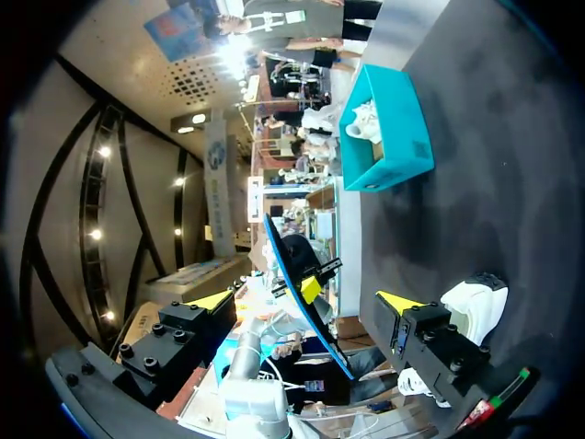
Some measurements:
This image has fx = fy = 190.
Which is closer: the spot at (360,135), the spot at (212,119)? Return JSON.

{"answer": "spot at (360,135)"}

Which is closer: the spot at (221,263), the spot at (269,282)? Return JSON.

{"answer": "spot at (269,282)"}

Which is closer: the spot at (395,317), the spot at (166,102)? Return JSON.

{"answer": "spot at (395,317)"}

